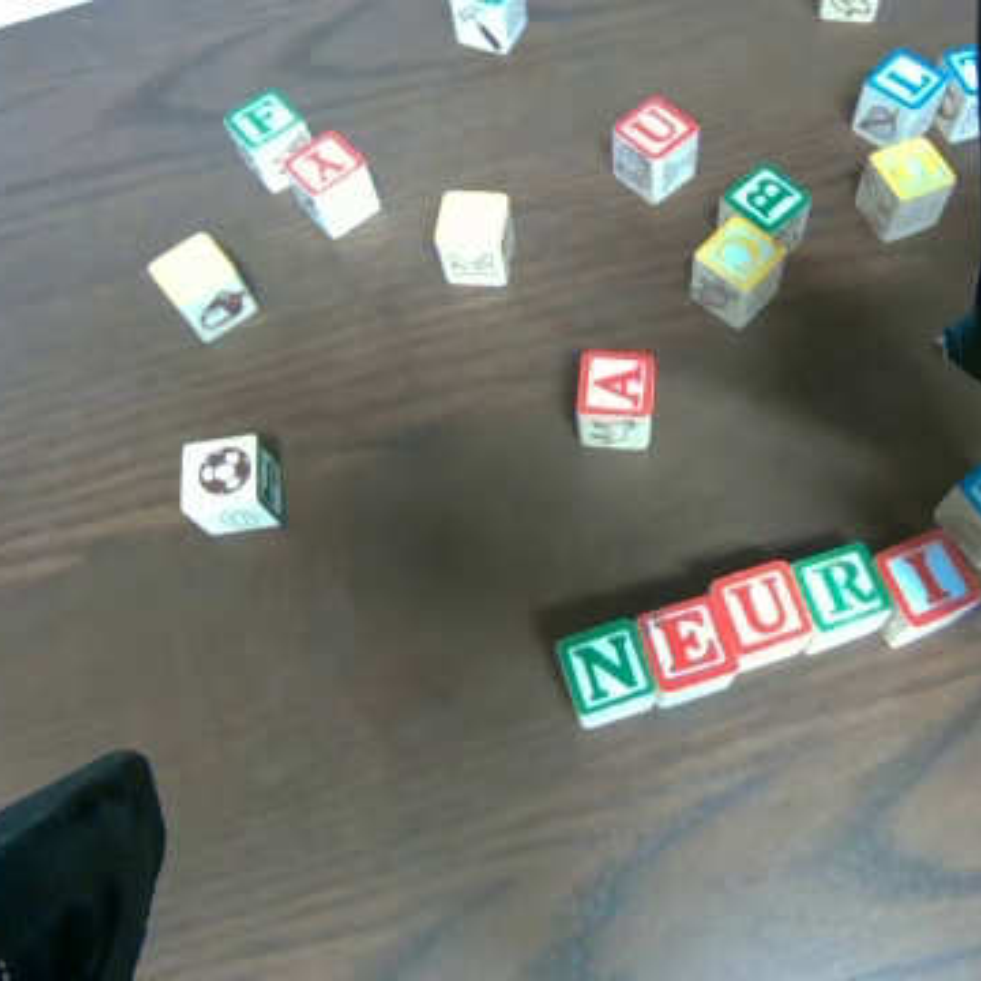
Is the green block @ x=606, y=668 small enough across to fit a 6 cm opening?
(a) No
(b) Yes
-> b
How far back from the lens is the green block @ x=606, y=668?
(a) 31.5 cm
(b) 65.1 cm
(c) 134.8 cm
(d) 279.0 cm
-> a
